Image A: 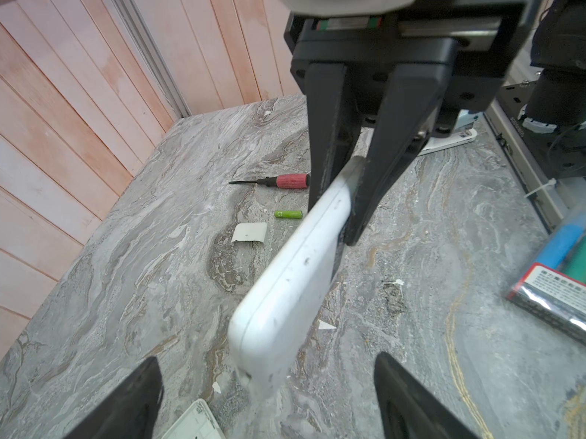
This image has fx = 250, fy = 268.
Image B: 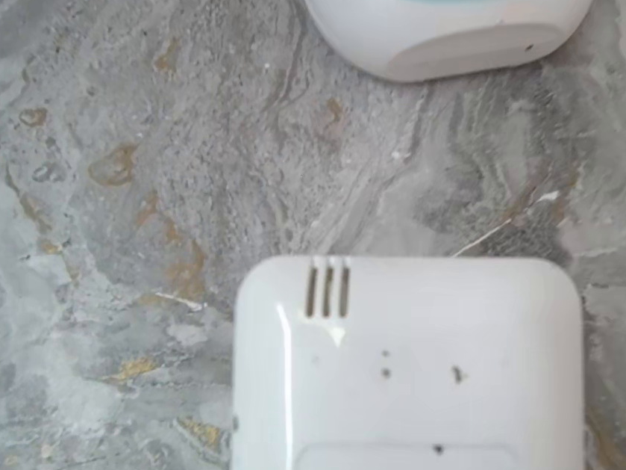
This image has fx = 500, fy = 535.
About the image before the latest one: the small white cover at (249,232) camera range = 36.7 cm.
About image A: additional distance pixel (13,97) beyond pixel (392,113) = 27.2 cm.
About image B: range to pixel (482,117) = 17.8 cm.
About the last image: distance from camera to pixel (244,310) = 7.6 cm.
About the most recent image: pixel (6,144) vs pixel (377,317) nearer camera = Pixel (377,317).
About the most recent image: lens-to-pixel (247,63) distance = 19.6 cm.
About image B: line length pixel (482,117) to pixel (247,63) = 8.6 cm.
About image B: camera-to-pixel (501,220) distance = 16.2 cm.
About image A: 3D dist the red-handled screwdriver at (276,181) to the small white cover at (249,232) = 10.4 cm.
